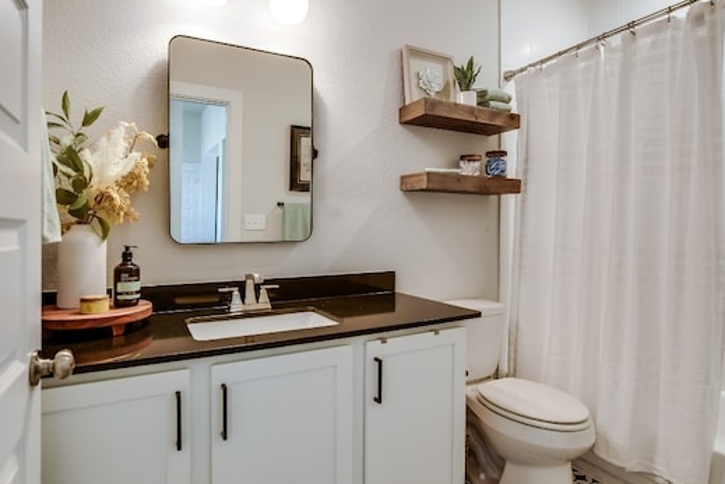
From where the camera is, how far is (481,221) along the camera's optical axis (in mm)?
2265

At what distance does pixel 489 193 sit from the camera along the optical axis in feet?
6.89

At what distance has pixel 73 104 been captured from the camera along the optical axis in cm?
136

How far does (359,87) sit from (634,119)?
3.68 ft

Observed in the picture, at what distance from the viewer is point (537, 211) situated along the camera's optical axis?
2.06m

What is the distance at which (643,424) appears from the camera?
1.69 m

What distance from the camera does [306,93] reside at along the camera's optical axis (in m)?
1.73

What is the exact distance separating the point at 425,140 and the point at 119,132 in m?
1.34

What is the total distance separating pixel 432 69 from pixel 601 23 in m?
1.28

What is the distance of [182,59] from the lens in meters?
1.49

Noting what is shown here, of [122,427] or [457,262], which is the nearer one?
[122,427]

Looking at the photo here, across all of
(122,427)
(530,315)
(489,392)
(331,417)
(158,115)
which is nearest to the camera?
(122,427)

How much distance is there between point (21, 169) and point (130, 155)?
627mm

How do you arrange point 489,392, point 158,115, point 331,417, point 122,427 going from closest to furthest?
1. point 122,427
2. point 331,417
3. point 158,115
4. point 489,392

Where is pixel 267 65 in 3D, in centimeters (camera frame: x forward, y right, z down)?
(165, -37, -69)

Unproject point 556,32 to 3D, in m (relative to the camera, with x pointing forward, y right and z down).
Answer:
(2.48, 1.11, -1.20)

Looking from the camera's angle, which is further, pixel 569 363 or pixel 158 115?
pixel 569 363

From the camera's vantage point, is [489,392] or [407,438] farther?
[489,392]

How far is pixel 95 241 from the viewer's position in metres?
1.18

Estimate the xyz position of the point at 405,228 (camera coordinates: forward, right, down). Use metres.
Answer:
(2.03, 0.20, -0.06)

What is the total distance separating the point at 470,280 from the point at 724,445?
3.75 feet

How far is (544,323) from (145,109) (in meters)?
1.92

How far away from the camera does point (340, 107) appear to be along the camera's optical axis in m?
1.84
